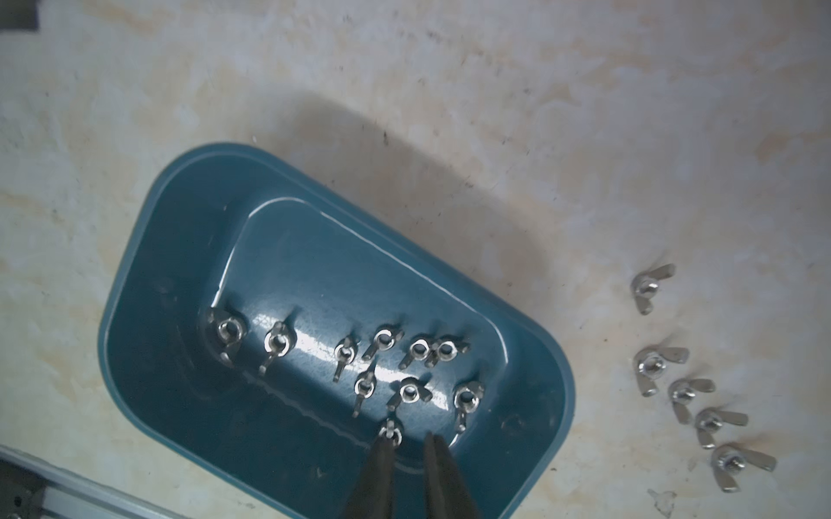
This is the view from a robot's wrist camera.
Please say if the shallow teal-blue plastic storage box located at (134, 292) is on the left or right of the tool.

left

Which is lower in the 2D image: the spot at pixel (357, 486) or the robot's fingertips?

the spot at pixel (357, 486)

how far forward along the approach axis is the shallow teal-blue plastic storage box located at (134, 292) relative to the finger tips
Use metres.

0.079

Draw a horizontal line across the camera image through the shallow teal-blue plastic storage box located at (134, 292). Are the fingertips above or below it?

below

